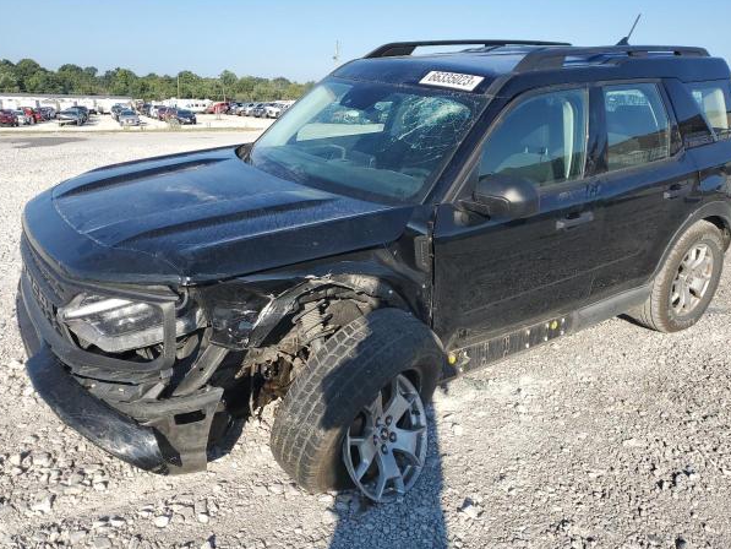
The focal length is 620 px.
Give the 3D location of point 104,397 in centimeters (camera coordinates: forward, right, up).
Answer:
(249, -104, -49)

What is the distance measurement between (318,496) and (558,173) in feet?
7.01

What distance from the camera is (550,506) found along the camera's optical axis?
2.86 m

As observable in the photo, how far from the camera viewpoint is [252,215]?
274 cm

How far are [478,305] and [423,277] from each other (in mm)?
467

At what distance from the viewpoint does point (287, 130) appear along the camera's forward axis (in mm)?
4097

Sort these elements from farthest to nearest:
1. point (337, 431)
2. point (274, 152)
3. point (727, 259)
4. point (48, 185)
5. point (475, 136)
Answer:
point (48, 185) → point (727, 259) → point (274, 152) → point (475, 136) → point (337, 431)

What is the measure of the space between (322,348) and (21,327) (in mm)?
1576

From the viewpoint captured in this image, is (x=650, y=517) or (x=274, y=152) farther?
(x=274, y=152)

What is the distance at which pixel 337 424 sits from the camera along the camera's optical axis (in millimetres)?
2577

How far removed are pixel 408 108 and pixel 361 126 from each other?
322 millimetres

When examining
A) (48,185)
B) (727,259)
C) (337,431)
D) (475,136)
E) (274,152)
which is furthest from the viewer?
(48,185)

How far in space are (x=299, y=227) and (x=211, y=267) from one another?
452 mm

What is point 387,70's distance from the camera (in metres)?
3.84

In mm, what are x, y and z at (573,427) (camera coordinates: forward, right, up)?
(3521, 1191, -872)

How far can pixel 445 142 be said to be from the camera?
3.16m

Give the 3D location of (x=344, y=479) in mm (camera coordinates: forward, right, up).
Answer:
(2774, -93, -920)

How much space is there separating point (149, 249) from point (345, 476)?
51.1 inches

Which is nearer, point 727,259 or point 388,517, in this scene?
point 388,517

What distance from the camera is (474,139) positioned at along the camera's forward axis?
310cm

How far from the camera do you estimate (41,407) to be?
3.50m

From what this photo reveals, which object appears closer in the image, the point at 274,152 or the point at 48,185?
the point at 274,152

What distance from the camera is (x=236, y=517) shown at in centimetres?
275
